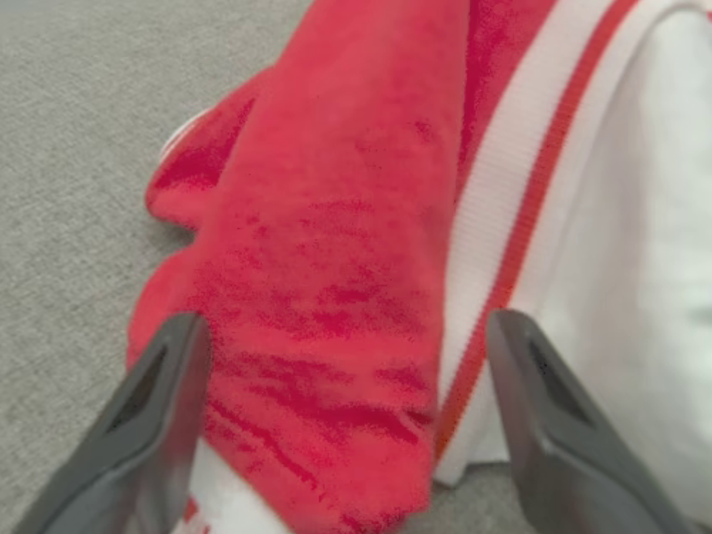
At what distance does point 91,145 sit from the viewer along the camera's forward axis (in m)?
0.196

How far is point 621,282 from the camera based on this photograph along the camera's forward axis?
0.099m

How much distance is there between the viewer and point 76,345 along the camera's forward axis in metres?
0.141

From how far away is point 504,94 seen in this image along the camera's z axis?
110mm

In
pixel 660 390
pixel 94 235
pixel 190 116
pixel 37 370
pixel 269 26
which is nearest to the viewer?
pixel 660 390

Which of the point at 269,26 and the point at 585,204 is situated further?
the point at 269,26

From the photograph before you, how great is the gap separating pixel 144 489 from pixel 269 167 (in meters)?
0.049

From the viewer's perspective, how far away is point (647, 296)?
0.094 metres

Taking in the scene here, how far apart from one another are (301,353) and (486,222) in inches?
1.41

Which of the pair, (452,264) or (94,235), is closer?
(452,264)

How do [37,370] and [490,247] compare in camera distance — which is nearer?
[490,247]

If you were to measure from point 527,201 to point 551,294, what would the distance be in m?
0.015

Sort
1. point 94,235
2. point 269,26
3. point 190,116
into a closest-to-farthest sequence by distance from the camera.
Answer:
point 94,235
point 190,116
point 269,26

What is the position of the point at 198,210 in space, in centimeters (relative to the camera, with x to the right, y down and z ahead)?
(-3.4, -1.2, 14.9)

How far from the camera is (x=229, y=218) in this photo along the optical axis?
104mm

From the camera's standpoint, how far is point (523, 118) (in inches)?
4.27

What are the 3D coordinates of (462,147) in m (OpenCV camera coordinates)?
(0.017, -0.019, 0.110)

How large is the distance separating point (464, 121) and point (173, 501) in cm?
7.1

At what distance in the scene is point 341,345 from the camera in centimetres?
9.6

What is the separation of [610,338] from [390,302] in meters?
0.032

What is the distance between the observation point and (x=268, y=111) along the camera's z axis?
0.360 feet

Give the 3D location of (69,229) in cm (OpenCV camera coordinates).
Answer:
(-6.9, -0.9, 16.8)

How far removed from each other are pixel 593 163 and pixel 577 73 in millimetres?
14
